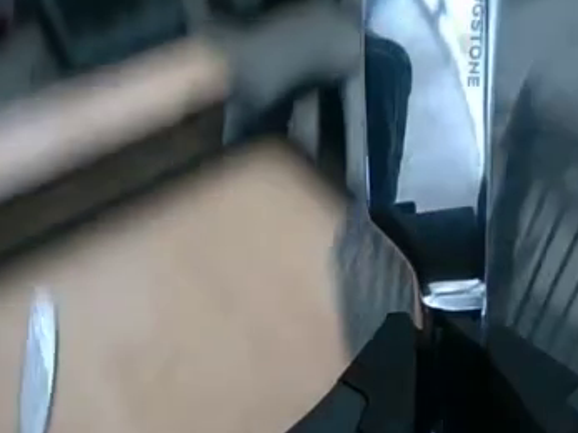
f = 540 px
Operator: Could you figure out which of the spot at (423,79) and the spot at (99,65) is farther away? Reply in plain English.
Robot: The more distant is the spot at (99,65).
Operator: Could you figure out which of the knife blade at (427,64) and the spot at (317,255) is farther away? Reply in plain English.
Robot: The more distant is the spot at (317,255).
Operator: Could you figure out which of the spot at (134,240) and the spot at (477,194) is farther away? Reply in plain English.
Robot: The more distant is the spot at (134,240).
Operator: Could you figure out which of the spot at (112,278) and the spot at (538,418) is farther away? Reply in plain English.
Robot: The more distant is the spot at (112,278).
Operator: I'd like to know the distance between the knife blade at (427,64) and the spot at (477,194). Answer in mm. Reply in plain English.
Robot: About 24 millimeters apart.
